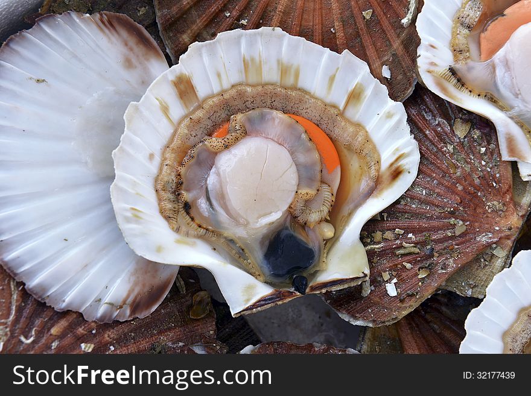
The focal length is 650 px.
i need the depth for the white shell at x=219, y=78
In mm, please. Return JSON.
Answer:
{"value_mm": 260}
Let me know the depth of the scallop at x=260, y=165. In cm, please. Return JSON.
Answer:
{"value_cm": 25}
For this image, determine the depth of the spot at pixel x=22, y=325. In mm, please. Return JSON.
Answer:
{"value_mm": 243}
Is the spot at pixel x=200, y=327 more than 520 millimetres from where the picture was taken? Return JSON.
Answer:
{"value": false}
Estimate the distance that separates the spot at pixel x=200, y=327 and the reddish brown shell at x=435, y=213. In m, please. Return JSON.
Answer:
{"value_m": 0.11}
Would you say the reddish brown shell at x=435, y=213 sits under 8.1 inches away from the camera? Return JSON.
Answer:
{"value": false}
